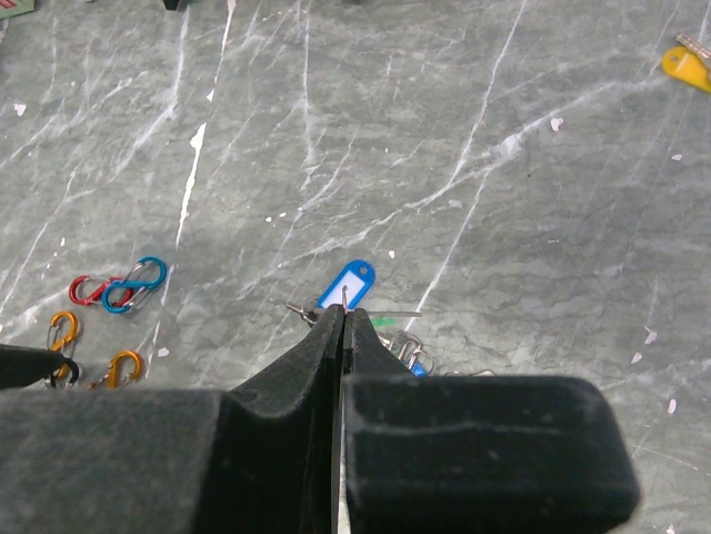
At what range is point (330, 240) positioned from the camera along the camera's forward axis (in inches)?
12.01

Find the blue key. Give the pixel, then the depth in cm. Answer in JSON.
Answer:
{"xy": [347, 284], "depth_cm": 29.5}

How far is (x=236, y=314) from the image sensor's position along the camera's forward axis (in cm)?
30.7

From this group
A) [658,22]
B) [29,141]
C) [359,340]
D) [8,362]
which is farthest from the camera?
[29,141]

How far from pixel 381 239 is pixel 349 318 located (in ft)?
0.541

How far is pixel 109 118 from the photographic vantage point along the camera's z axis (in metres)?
0.358

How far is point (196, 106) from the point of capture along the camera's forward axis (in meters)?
0.345

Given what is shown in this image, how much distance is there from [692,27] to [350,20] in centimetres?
23.6

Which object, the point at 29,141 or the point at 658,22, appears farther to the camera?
the point at 29,141

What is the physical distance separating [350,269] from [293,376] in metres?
0.207

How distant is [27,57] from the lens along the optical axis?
1.264 feet

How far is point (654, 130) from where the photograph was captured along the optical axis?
28.0cm

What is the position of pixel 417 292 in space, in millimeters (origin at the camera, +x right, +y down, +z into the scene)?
(35, 18, 288)

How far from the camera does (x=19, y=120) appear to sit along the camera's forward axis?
37.4 centimetres

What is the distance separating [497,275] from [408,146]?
0.109 metres

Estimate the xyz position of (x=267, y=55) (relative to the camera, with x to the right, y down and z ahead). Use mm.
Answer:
(-76, -164, 342)

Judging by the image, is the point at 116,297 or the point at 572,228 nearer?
the point at 572,228

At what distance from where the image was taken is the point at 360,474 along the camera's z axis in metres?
0.038
